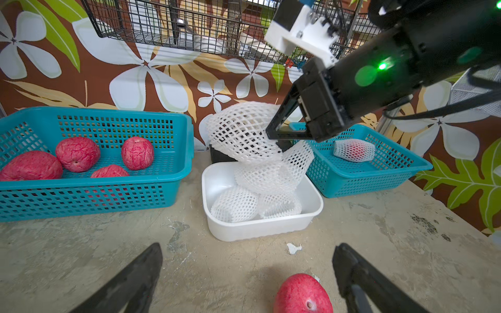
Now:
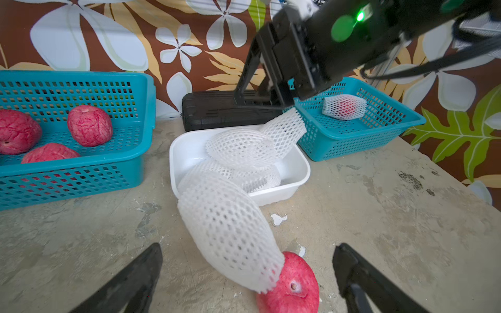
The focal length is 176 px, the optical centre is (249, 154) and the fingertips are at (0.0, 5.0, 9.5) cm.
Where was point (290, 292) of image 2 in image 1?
[306, 309]
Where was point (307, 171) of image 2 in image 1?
[320, 204]
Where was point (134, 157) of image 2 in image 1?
[177, 180]
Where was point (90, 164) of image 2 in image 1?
[143, 182]
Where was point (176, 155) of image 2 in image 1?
[207, 181]
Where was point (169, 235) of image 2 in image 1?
[195, 251]
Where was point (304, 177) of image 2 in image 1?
[318, 209]
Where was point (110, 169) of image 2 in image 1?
[156, 188]
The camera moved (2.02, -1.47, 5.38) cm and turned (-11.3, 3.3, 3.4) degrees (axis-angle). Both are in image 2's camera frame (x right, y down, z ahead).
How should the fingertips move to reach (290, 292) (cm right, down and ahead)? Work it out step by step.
Match in image 1: (306, 309)
Lens distortion: small
Without the rotation = (306, 309) rotated by (11.3, -3.3, -3.4) degrees = (295, 251)
Disparity in y = 251 − 292 = -41 px
Pixels from centre = 251 − 154 = 97 px
Depth = (focal length × move down − pixels from centre × move ahead) / disparity = (176 × (-1.47) − 97 × 5.38) / (-41) = (-258.72 − 521.86) / (-41) = -780.58 / (-41) = 19.0 cm
Right of the camera ≈ 4.5 cm
Down from the camera ≈ 14.0 cm
Offset = (right, down, depth) − fingertips = (4.5, 14.0, 19.0) − (0.0, 5.0, 9.5) = (4.5, 9.0, 9.5) cm
Would the fingertips close on that exact spot? no
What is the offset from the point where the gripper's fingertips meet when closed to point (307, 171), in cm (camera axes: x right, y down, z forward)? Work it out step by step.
Match in image 1: (320, 204)
Lens distortion: small
Without the rotation = (320, 204) rotated by (11.3, -3.3, -3.4) degrees = (308, 164)
Disparity in y = 164 − 171 = -7 px, too small to triangulate
Depth by eye ≈ 31.9 cm
Right of the camera ≈ 10.5 cm
Down from the camera ≈ 2.9 cm
Offset = (right, down, depth) − fingertips = (10.5, 2.9, 31.9) − (0.0, 5.0, 9.5) = (10.5, -2.1, 22.4) cm
Would the fingertips close on that exact spot? no
